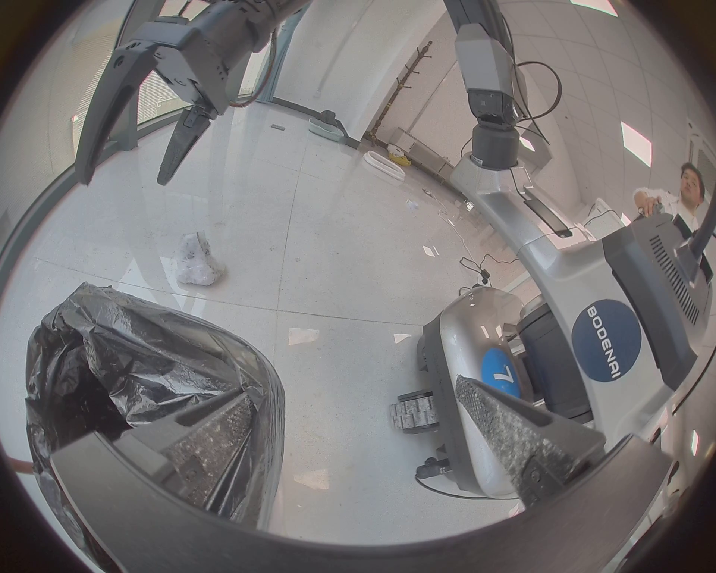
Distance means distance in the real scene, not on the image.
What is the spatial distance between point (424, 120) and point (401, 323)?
334.1 centimetres

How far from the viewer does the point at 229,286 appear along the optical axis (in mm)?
411

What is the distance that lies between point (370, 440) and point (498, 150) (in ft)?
1.95

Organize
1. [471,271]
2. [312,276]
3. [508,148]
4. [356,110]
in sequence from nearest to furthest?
[508,148] → [312,276] → [471,271] → [356,110]

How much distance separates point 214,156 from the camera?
0.70 m

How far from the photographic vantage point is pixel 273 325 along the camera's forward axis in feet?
1.36

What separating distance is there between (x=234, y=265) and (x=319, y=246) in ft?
0.93

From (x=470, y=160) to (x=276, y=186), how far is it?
0.75 meters

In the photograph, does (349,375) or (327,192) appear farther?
(327,192)

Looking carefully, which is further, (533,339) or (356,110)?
(356,110)

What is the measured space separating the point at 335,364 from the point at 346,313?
15.1 centimetres

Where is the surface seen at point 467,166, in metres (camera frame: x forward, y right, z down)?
(0.298, 0.203, -0.222)

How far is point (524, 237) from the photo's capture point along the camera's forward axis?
21.0cm

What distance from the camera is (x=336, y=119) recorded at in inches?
78.36

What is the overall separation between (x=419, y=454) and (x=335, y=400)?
24.7 cm

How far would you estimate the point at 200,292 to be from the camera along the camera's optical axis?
0.36 metres

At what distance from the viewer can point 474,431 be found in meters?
0.21

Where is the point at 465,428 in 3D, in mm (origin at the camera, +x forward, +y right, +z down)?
(216, 153, 203)

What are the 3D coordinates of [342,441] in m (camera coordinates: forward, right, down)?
(0.321, -0.032, 0.309)

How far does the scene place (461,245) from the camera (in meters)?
1.41

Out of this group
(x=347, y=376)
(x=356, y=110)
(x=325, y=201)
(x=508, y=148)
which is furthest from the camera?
(x=356, y=110)

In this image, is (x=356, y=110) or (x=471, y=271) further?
(x=356, y=110)

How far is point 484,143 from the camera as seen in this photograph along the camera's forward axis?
244 mm
